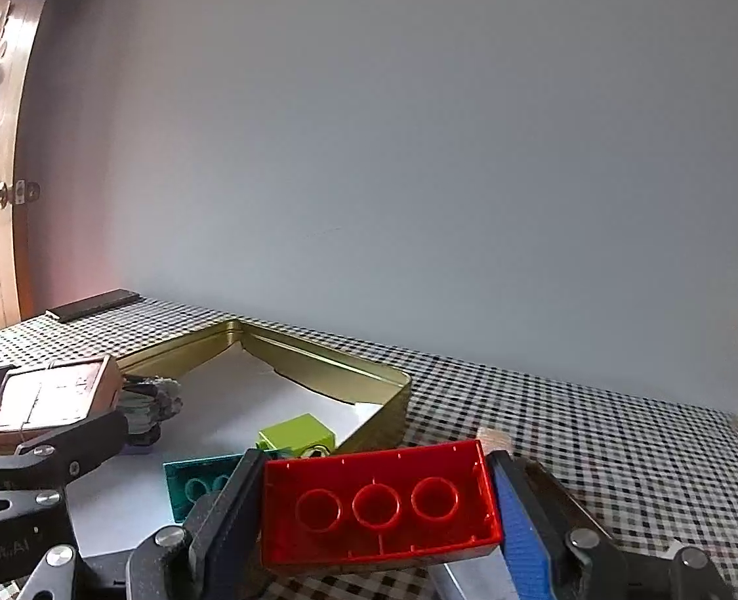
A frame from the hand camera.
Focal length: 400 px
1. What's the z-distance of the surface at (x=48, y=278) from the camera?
about 29.8 inches
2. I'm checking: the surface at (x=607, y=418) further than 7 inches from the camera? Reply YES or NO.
YES
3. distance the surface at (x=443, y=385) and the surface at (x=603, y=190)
about 11.1 inches
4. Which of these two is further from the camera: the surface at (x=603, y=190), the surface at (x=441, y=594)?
the surface at (x=603, y=190)
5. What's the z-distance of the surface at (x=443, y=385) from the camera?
about 15.6 inches
